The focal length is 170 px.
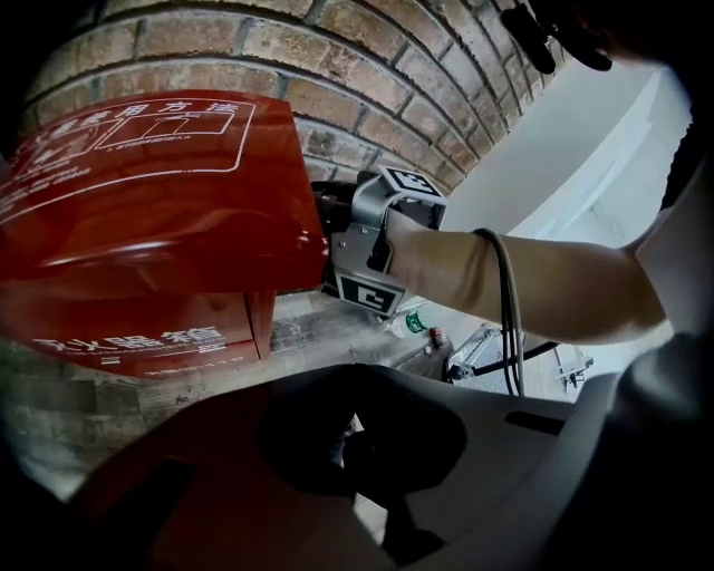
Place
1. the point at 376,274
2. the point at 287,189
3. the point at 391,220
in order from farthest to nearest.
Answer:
the point at 391,220 → the point at 376,274 → the point at 287,189

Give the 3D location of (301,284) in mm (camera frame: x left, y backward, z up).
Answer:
(24, -72, -1)

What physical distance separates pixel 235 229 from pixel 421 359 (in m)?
0.844

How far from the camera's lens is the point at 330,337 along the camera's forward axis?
583 millimetres

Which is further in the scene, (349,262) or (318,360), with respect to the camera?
(318,360)

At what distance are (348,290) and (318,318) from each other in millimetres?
494

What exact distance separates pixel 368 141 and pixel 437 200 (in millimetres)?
194

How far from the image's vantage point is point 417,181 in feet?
0.516

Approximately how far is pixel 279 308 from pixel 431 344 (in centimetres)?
73.0

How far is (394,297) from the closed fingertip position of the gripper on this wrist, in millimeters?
49

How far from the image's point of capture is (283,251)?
2.23 inches

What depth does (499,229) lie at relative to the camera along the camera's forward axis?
348 mm

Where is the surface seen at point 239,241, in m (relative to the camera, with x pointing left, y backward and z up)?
(0.038, -0.048, 0.014)

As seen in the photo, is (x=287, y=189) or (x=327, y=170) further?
(x=327, y=170)

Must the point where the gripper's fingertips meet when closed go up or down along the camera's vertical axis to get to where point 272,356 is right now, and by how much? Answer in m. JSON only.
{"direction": "down", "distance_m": 0.168}

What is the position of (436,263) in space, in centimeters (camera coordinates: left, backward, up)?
(-6.2, -12.1, 1.5)

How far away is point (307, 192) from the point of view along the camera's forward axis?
66 mm

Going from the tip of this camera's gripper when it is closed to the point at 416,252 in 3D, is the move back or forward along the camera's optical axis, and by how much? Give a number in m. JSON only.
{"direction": "forward", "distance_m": 0.020}

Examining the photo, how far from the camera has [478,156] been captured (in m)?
0.326

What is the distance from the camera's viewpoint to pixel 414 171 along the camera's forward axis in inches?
12.83

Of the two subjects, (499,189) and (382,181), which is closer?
(382,181)

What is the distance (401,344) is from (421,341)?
135 mm

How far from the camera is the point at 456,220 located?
0.438 meters

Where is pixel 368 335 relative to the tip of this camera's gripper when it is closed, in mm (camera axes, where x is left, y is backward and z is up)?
(-45, -551, -154)

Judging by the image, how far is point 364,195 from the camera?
0.412ft

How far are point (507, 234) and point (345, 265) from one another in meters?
0.460

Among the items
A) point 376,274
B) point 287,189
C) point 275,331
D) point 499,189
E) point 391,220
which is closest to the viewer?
point 287,189
